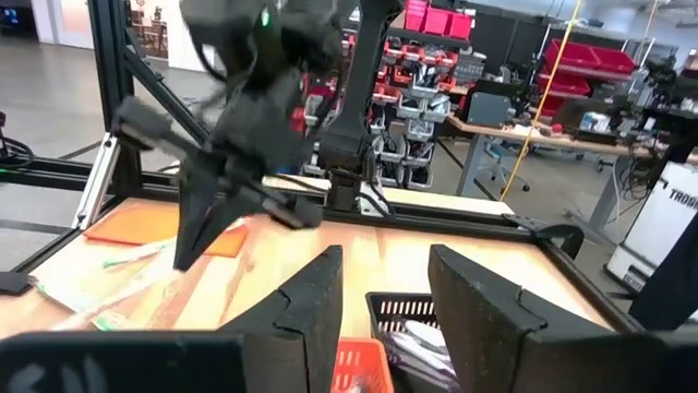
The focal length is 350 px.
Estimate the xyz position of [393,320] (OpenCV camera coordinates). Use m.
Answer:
(0.046, 0.130, 0.376)

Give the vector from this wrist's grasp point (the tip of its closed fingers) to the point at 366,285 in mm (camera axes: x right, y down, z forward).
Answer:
(12, 96, 358)

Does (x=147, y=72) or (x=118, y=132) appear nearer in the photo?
(x=118, y=132)

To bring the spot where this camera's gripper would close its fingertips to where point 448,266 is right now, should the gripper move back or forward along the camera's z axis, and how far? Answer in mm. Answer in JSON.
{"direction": "back", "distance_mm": 21}

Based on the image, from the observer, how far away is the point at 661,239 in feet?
6.580

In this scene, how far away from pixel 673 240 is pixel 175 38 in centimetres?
550.1

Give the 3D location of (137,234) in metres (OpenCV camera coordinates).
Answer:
(-0.296, 0.049, 0.487)

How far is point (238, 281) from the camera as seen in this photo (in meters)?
0.438

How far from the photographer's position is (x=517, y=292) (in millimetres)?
73

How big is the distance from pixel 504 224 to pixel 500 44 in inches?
155.07

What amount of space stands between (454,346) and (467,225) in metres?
0.589

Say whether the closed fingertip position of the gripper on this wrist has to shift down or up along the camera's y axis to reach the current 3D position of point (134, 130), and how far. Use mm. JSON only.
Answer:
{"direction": "up", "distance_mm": 68}

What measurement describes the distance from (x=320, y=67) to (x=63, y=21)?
6.356 metres

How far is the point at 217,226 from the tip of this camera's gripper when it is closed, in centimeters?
20.8

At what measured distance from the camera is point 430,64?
2.044 meters

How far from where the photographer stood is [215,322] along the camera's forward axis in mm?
371

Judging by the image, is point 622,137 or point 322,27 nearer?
point 322,27

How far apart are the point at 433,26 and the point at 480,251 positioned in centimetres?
175.5

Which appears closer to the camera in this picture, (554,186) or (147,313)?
(147,313)

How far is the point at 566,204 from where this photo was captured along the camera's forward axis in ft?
10.553

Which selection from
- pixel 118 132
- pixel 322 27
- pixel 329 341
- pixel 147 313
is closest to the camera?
pixel 329 341

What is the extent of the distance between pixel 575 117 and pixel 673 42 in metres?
3.005

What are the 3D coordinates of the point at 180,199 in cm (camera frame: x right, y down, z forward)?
(-13.5, 0.0, 28.0)

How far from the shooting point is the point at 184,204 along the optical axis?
27.6cm

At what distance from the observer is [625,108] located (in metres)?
2.523

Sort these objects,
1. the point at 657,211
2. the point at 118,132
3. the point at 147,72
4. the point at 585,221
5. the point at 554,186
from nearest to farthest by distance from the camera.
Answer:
the point at 118,132 < the point at 147,72 < the point at 657,211 < the point at 585,221 < the point at 554,186

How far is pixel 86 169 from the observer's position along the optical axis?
2.000 feet
